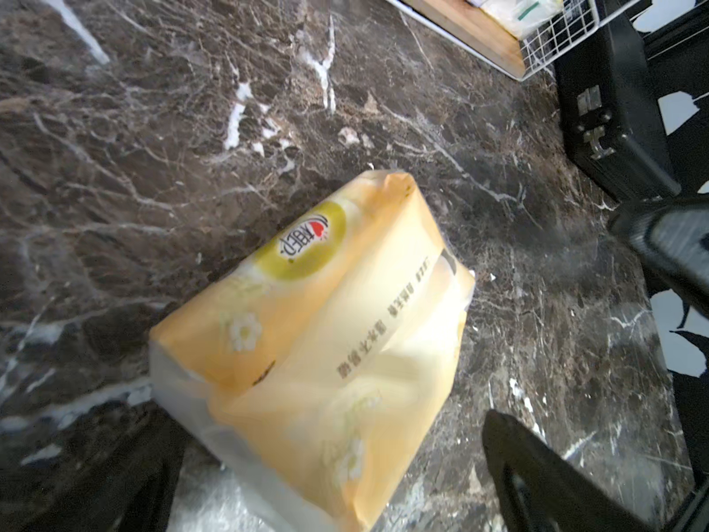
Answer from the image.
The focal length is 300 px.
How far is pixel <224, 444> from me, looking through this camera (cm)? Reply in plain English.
It's 8.6 cm away.

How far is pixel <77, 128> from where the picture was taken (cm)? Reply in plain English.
That's 10.7 cm.

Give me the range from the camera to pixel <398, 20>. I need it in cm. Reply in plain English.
Its depth is about 24.5 cm.

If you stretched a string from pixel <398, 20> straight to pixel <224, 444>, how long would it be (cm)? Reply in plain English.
Estimated: 29.7 cm.

